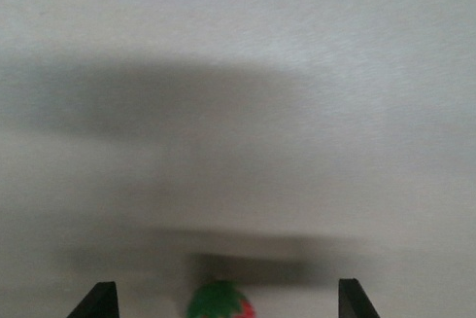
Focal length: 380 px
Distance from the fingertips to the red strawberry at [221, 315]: 1.2 cm.
